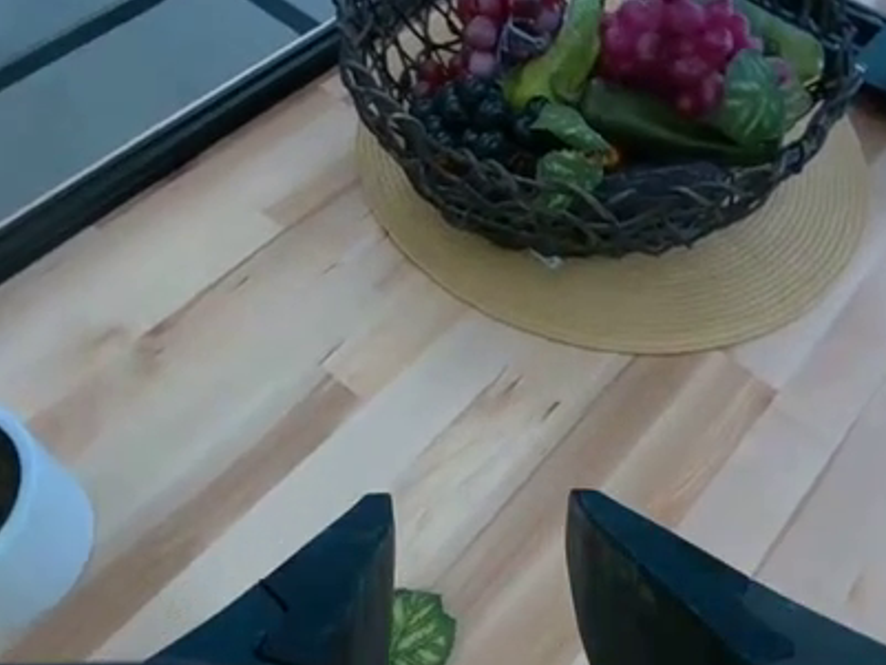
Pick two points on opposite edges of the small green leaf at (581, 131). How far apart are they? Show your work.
Real span ≈ 4.3 cm
Edges: (540, 112), (608, 144)
Apparent span = √((608 - 540)² + (144 - 112)²) = 75 px
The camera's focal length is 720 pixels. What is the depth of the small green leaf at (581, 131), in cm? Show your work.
Distance from the camera = focal length · real span / apparent span = 720 · 4.3 / 75 = 41.3 cm
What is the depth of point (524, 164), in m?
0.41
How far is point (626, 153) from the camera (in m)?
0.44
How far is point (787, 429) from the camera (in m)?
0.42
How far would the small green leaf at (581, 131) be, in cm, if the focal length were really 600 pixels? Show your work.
Distance from the camera = focal length · real span / apparent span = 600 · 4.3 / 75 = 34.4 cm
